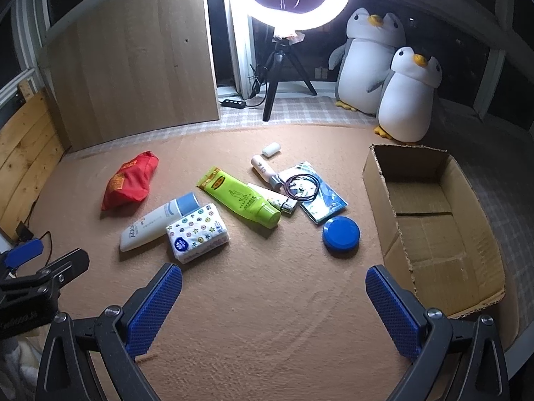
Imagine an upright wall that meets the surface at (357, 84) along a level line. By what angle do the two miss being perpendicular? 87°
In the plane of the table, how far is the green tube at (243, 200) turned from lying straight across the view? 40°
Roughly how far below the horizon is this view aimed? 51°
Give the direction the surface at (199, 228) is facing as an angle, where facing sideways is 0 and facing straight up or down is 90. 88°
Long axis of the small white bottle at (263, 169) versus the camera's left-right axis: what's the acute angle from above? 58°
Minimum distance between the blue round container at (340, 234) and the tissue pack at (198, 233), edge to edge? 12.2 centimetres
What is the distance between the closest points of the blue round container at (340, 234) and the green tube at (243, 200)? 5.9 centimetres
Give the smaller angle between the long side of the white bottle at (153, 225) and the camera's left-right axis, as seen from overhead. 30°
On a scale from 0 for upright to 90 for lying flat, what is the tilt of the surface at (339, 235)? 89°
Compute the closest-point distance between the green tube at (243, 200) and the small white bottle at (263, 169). 3.2 centimetres
